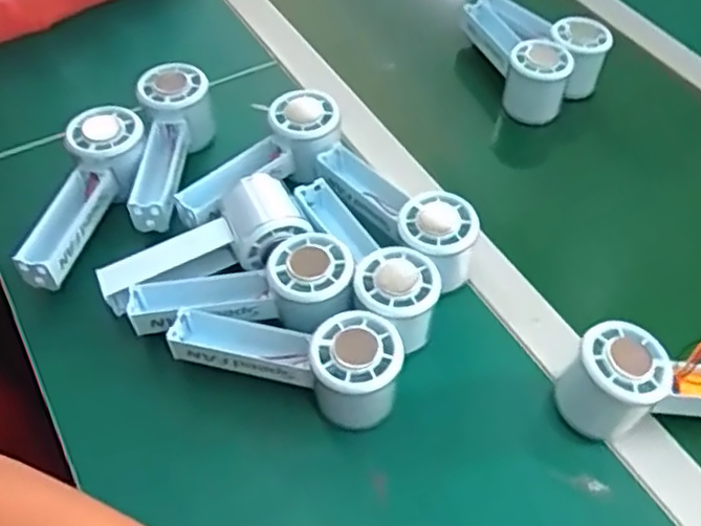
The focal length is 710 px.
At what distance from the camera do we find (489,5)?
72.9 centimetres

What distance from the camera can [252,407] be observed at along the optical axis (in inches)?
19.22

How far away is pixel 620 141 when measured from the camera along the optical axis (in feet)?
4.097

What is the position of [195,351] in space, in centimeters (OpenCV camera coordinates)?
(-10.0, 5.7, 47.3)

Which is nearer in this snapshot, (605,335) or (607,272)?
(605,335)

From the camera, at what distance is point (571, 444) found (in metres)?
0.461

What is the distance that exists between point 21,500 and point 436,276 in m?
0.269

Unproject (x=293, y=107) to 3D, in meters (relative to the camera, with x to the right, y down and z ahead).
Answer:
(-0.046, -0.128, 0.588)

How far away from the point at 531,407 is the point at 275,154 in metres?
0.283

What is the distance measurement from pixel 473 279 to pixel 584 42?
0.914 feet

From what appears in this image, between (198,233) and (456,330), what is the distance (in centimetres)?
20.3

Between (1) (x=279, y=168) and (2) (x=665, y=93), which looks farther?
(2) (x=665, y=93)

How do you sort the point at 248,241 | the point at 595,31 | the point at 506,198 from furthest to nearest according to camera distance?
the point at 506,198, the point at 595,31, the point at 248,241

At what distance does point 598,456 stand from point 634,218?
99.0 centimetres

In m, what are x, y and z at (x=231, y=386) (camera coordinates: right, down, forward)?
(-0.080, 0.083, 0.491)

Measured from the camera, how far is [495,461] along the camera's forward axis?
45.2 centimetres

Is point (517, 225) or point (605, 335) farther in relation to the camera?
point (517, 225)

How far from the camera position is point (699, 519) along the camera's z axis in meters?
0.424

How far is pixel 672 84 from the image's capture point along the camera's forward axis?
1144 mm

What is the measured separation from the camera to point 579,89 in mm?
679

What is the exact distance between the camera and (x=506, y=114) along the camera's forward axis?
2.236 feet

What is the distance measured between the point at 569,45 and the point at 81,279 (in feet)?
1.531

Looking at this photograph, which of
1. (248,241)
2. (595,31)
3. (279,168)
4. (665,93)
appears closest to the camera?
(248,241)
